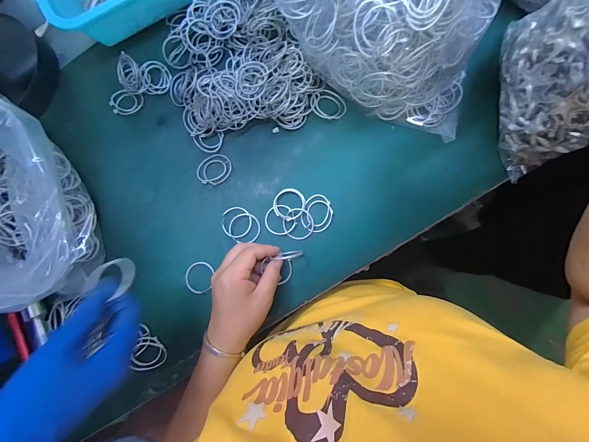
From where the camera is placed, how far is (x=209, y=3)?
0.350 metres

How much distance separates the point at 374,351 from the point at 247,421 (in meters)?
0.112

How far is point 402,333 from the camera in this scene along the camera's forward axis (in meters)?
0.220

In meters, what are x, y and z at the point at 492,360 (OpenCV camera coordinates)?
(0.128, 0.090, 0.175)

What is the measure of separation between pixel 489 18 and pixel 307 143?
226 millimetres

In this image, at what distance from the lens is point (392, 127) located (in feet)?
1.172

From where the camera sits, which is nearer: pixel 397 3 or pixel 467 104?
pixel 397 3

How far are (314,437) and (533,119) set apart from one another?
363 mm

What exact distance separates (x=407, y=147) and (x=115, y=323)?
37.6cm

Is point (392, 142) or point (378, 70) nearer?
point (378, 70)

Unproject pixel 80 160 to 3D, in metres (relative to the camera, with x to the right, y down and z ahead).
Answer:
(-0.299, -0.085, 0.378)

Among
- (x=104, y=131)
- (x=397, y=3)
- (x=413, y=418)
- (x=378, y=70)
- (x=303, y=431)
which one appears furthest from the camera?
(x=104, y=131)

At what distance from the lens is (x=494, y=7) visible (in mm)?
272

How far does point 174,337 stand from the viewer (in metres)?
0.347

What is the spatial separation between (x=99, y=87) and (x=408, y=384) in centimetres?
51.6

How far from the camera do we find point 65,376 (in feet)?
0.651

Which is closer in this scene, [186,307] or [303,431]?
[303,431]

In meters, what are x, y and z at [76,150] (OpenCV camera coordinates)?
(-0.306, -0.099, 0.380)

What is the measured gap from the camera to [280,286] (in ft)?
1.136

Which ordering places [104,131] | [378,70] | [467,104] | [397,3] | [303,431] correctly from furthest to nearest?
[104,131], [467,104], [378,70], [397,3], [303,431]

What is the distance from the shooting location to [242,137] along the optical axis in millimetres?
373

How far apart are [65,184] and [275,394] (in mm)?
360

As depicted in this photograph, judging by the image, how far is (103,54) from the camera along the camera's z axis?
0.391 meters
